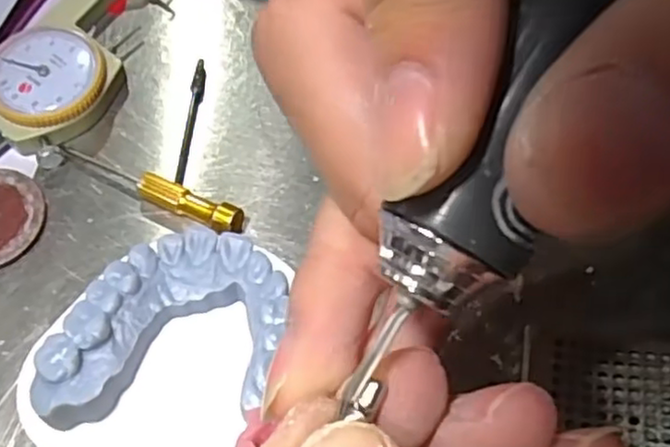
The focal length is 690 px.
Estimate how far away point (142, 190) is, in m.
0.20
